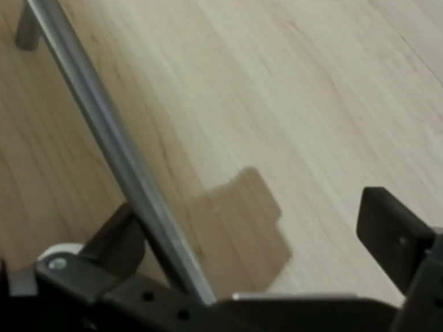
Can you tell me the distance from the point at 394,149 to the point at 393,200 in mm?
186

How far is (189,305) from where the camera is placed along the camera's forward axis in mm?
86

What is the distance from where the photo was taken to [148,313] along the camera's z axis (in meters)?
0.083

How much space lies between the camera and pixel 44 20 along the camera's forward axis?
0.488 feet

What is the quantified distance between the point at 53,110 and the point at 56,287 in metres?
0.118

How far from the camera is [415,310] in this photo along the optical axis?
8.8cm

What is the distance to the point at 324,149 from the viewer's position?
0.939ft

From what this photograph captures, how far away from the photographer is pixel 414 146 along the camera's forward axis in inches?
13.32

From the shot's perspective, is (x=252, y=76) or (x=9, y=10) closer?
(x=9, y=10)

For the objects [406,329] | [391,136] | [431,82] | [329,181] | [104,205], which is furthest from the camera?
[431,82]

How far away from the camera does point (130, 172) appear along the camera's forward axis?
14.0 cm

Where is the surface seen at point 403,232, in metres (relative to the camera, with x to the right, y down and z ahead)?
(0.056, 0.021, 0.139)

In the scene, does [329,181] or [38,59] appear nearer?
[38,59]

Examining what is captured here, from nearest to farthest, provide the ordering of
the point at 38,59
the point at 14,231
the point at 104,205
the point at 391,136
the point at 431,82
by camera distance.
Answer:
the point at 14,231, the point at 104,205, the point at 38,59, the point at 391,136, the point at 431,82

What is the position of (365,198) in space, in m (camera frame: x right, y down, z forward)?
(0.053, 0.012, 0.164)

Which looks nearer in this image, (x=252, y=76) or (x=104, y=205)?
(x=104, y=205)

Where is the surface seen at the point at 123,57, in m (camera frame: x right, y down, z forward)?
(-0.058, -0.065, 0.243)

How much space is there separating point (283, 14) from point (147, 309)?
1.029 feet

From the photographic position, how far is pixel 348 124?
12.35 inches

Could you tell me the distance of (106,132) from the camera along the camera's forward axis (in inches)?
5.57

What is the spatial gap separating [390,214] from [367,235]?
0.061 ft

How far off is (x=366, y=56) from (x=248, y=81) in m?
0.146

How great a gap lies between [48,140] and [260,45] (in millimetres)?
183
